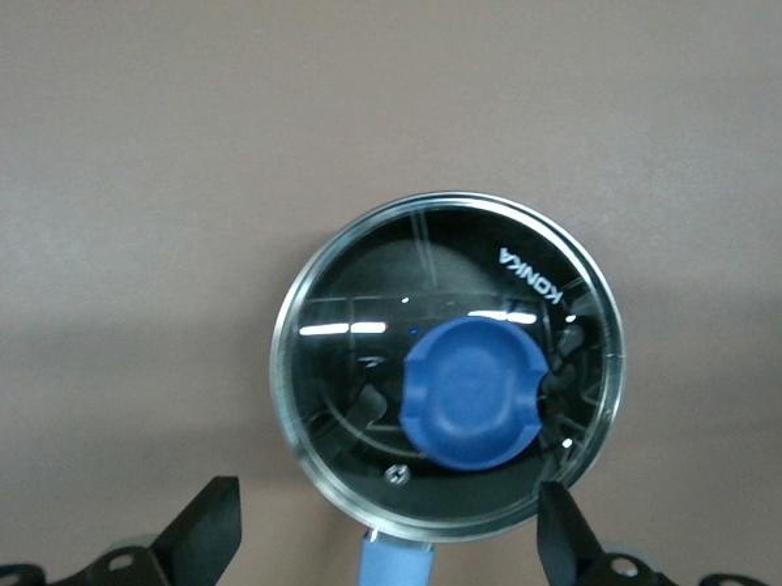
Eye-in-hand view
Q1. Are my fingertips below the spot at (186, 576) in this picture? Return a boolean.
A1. False

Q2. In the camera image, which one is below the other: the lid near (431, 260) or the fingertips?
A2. The fingertips

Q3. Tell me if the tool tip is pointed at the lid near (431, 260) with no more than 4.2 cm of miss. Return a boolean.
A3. False

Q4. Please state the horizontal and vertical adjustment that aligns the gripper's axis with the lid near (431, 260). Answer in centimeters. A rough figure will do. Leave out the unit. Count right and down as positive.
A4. (1, -8)

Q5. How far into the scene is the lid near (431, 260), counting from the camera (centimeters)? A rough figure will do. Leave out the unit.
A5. 24

